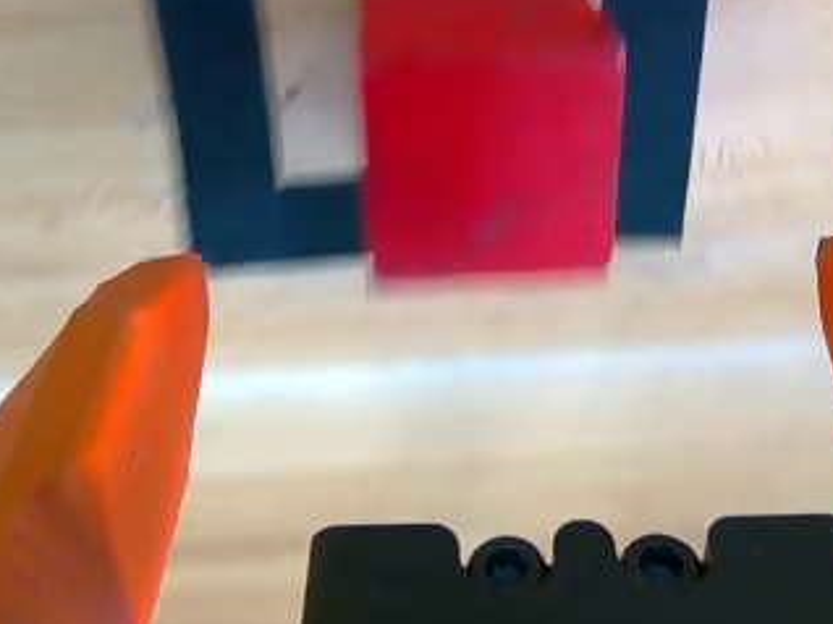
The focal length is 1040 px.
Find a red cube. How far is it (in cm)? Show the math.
Position in the image: (491, 77)
Edges: (365, 128), (619, 128)
Size in the image = 619 - 365 = 254 px
Real size ~ 3.9 cm
Distance from the camera = focal length * real size / size in the image = 1040 * 3.9 / 254 = 16.0 cm
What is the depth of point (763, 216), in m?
0.215
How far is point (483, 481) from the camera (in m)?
0.247
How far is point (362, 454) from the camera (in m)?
0.240
